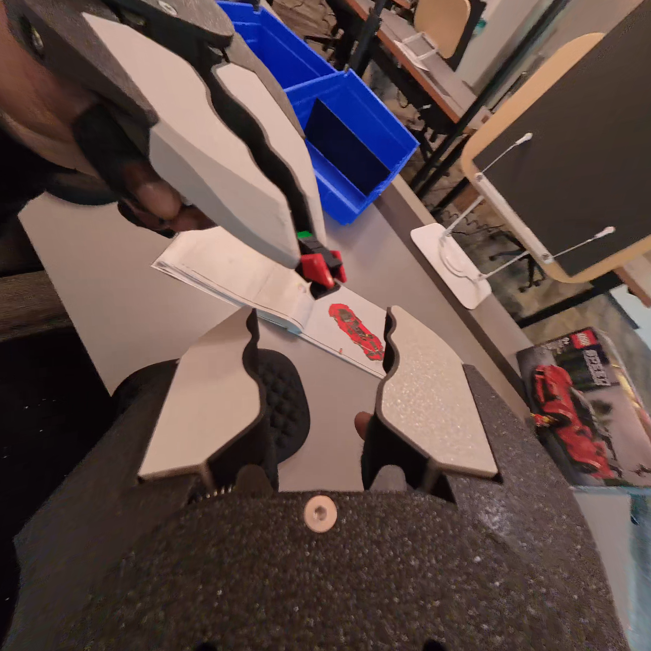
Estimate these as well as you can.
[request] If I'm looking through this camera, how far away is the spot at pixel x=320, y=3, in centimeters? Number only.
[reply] 315.0
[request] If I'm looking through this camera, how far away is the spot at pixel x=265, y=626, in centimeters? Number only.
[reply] 3.8
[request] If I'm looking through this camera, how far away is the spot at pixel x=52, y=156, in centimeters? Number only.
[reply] 13.4
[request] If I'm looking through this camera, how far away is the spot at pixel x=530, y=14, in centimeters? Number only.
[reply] 376.0
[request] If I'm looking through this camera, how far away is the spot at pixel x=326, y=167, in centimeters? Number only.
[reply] 57.4
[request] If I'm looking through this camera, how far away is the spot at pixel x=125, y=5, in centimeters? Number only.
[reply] 9.1
